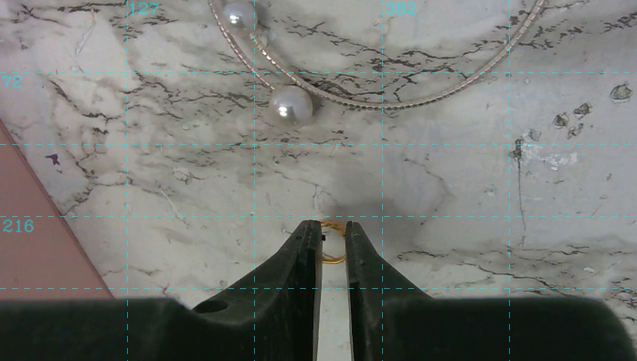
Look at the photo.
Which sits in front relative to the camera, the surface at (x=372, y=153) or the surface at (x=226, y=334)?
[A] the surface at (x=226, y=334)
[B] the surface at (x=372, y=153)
[A] the surface at (x=226, y=334)

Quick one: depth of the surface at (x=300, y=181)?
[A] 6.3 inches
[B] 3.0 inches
[A] 6.3 inches

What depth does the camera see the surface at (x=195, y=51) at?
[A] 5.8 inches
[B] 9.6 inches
[A] 5.8 inches

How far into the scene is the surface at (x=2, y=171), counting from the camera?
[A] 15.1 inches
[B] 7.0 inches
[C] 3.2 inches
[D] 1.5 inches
[B] 7.0 inches

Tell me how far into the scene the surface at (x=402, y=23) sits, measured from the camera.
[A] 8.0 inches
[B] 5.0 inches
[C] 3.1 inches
[B] 5.0 inches

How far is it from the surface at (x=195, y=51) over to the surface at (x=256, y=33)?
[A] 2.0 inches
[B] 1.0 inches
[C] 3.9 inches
[B] 1.0 inches

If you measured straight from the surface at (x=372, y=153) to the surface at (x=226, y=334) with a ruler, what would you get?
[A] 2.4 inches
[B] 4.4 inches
[B] 4.4 inches

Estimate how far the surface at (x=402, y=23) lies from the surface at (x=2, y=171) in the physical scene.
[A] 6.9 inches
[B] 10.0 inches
[A] 6.9 inches

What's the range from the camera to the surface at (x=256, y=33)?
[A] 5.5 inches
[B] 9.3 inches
[A] 5.5 inches

